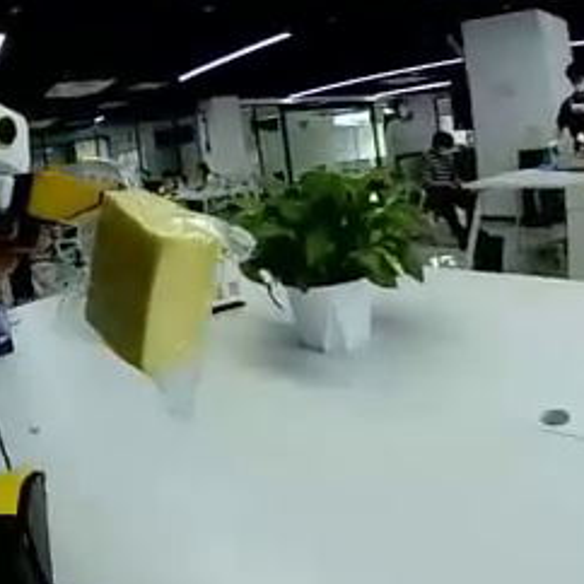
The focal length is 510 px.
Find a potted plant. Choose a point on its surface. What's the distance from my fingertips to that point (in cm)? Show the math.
Where the fingertips would meet: at (391, 460), depth: about 12.8 cm
Potted plant: at (331, 232), depth: about 84.1 cm
Forward = object depth - fingertip depth = 84.1 - 12.8 = 71.3 cm
Right of the fingertips: about -4.0 cm
Down from the fingertips: about -8.9 cm
Distance = sqrt(forward^2 + right^2 + down^2) = sqrt(71.3^2 + (-4.0)^2 + (-8.9)^2) = 72.0 cm
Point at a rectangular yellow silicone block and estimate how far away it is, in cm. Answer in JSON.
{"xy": [155, 257], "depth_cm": 22.9}
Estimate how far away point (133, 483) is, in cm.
54.9
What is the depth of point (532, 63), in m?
5.337
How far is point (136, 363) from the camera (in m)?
0.246
